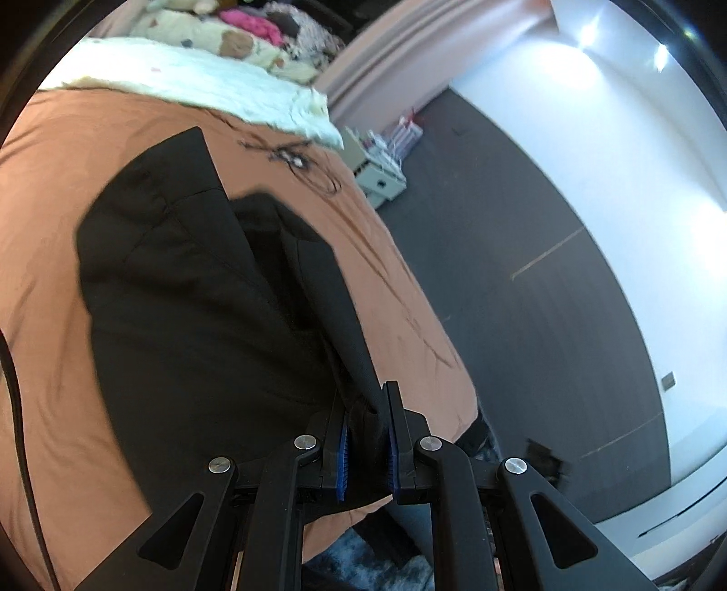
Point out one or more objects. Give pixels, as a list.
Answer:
- orange bedspread (49, 254)
- patterned quilt (204, 32)
- large black garment (191, 291)
- white fluffy blanket (196, 82)

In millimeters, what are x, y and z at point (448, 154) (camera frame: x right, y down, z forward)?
(529, -1006, 1497)

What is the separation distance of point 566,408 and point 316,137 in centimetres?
176.8

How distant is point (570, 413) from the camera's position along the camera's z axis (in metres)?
1.124

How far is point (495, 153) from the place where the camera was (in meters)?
1.331

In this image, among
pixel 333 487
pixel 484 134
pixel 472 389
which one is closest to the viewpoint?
pixel 333 487

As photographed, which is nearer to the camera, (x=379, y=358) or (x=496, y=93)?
(x=379, y=358)

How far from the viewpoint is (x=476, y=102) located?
4.432 feet

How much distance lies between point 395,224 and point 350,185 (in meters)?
0.848

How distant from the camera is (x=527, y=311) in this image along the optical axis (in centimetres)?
128.3

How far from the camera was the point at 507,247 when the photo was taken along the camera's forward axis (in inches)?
52.69

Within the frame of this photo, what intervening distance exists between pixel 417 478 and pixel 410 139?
2009mm

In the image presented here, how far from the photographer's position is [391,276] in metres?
0.756

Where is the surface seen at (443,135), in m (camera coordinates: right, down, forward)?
(0.519, -1.169, 1.499)

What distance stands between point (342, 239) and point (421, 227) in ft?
3.563

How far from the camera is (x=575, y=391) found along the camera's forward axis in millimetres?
1113

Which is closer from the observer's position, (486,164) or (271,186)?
(271,186)

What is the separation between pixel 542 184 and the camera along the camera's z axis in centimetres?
118.5
